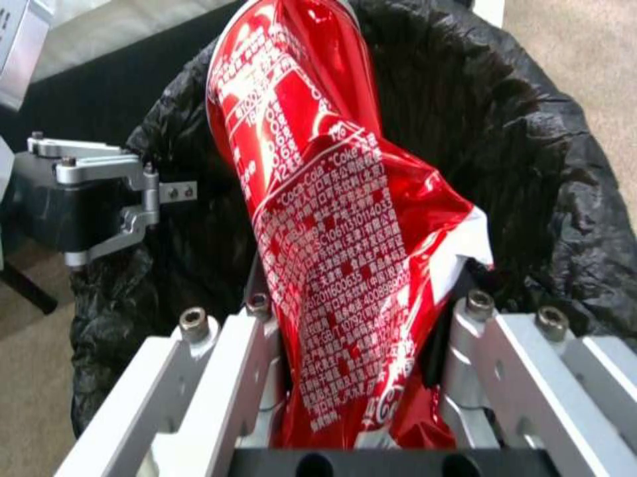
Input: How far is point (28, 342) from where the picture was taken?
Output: 65.1 centimetres
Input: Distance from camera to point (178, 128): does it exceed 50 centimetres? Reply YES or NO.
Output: NO
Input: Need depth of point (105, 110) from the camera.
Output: 47.8 centimetres
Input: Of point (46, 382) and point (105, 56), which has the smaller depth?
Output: point (105, 56)
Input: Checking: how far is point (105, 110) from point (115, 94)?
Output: 2.4 centimetres
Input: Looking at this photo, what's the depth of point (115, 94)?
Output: 47.3 centimetres
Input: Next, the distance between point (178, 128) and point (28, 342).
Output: 69.6 centimetres
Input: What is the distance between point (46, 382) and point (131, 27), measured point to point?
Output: 52.2 centimetres
